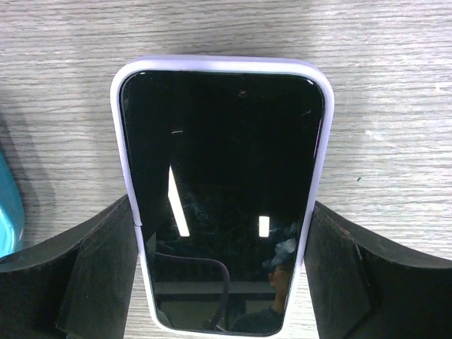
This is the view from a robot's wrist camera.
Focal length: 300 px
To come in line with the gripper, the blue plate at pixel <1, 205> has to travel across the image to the right.
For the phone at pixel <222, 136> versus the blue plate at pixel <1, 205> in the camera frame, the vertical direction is up.
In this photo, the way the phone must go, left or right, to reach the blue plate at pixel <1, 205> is left.
